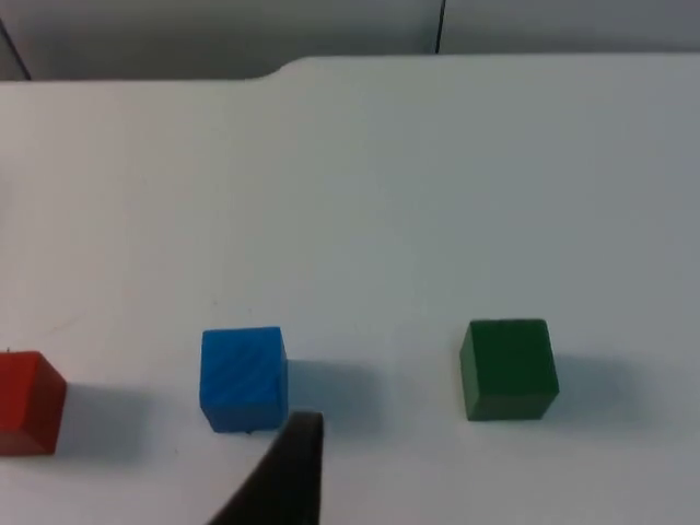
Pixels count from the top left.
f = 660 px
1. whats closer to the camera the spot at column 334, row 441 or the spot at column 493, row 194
spot at column 334, row 441
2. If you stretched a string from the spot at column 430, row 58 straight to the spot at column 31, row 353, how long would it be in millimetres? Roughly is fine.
429
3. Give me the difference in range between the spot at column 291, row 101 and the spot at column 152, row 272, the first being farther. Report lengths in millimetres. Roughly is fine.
94
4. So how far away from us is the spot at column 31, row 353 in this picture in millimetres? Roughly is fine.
417
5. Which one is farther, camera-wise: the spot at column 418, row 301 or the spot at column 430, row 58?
spot at column 430, row 58
